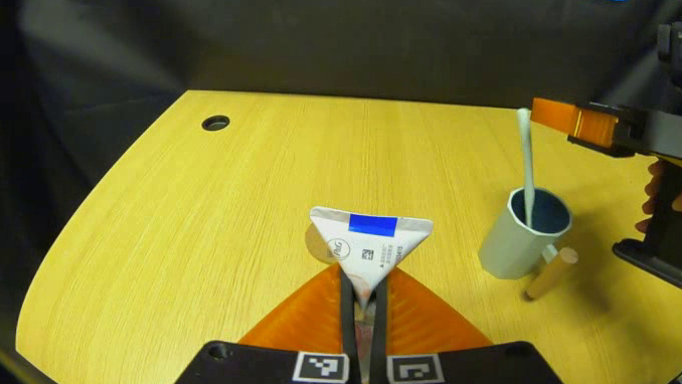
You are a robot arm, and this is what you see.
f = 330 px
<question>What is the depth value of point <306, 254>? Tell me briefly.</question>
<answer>The depth of point <306, 254> is 14.1 inches.</answer>
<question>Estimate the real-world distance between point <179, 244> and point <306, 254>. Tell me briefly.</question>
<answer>Taking depth into account, point <179, 244> and point <306, 254> are 6.1 inches apart.</answer>
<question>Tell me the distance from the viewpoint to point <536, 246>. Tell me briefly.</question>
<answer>Looking through the camera, point <536, 246> is about 10.4 inches away.</answer>
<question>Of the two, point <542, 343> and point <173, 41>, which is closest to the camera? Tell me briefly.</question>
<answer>Comparing point <542, 343> with point <173, 41>, the nearer to the camera is point <542, 343>.</answer>
